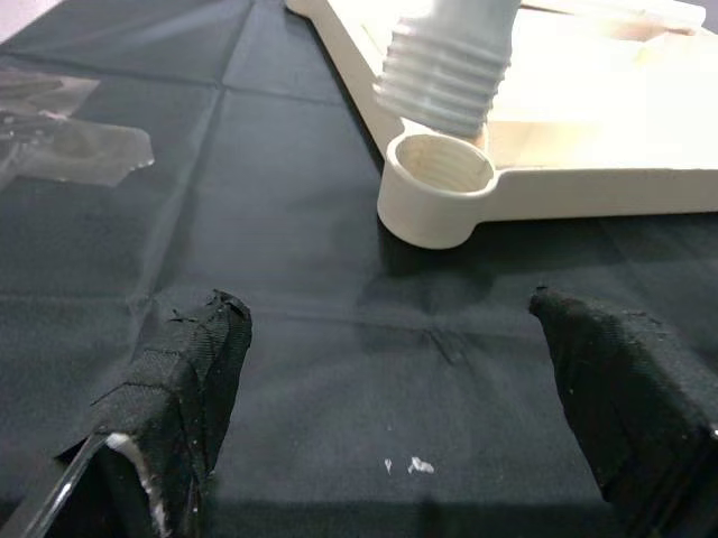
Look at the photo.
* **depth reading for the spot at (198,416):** 72 millimeters.
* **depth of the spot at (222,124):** 278 millimeters.
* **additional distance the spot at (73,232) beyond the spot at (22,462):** 62 millimeters.
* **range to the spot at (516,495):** 153 millimeters.
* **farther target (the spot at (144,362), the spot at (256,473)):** The spot at (256,473).
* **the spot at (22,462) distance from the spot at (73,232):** 98 millimeters.
